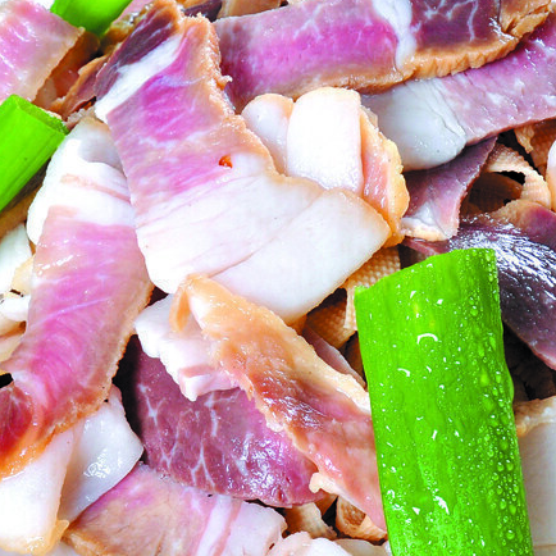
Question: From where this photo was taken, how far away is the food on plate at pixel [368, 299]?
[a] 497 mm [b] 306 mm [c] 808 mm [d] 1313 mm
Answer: b

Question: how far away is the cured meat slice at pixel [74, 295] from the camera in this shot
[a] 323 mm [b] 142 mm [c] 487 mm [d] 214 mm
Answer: a

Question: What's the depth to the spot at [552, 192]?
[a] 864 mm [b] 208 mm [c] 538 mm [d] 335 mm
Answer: d

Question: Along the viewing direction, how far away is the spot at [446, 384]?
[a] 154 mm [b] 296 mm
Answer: b

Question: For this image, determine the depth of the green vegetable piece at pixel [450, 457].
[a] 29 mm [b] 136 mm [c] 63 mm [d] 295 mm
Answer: d

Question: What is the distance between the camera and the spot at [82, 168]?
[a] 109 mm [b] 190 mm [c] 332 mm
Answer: c

